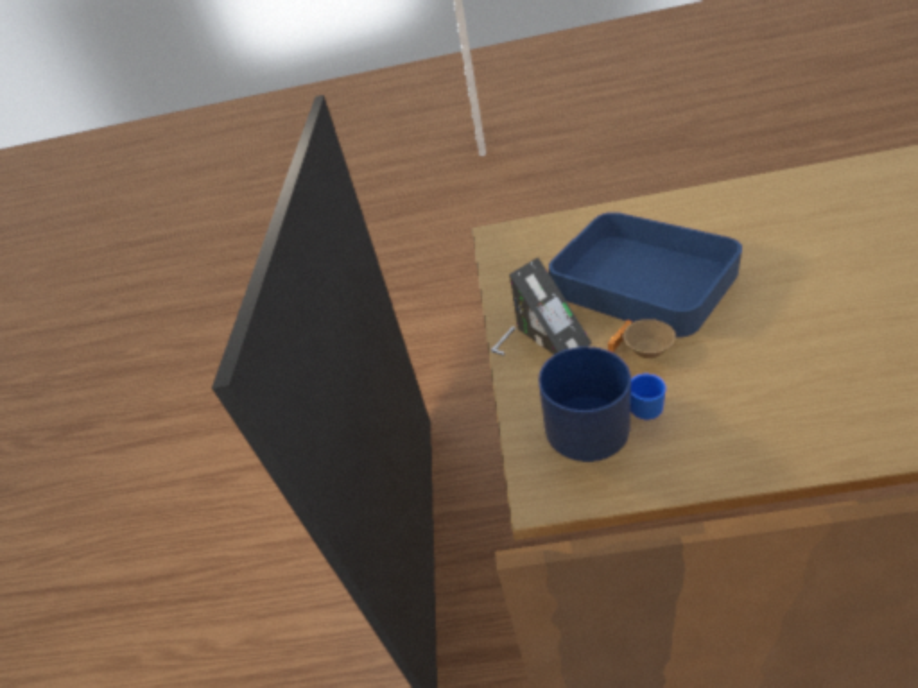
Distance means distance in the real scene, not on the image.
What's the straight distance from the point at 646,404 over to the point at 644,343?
18.4 cm.
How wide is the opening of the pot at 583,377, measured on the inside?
13.1 cm.
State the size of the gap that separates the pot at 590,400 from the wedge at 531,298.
9.1 cm.
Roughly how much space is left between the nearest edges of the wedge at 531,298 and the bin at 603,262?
5.0 cm.
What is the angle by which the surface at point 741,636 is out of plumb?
0°.
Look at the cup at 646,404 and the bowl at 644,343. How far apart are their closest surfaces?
6.7 cm.
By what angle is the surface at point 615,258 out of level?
0°.
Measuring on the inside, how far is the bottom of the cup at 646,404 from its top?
4.7 cm.
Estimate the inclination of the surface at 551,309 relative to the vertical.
45°.
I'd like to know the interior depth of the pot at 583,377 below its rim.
11.6 cm.
